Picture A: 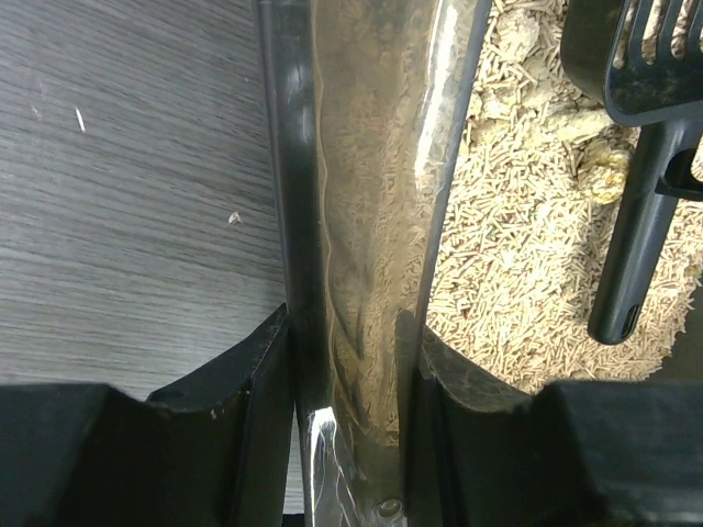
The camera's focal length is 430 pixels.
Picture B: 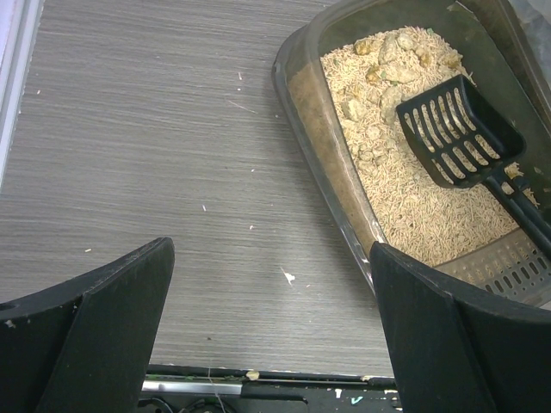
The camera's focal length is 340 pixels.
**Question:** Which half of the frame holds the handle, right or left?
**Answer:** right

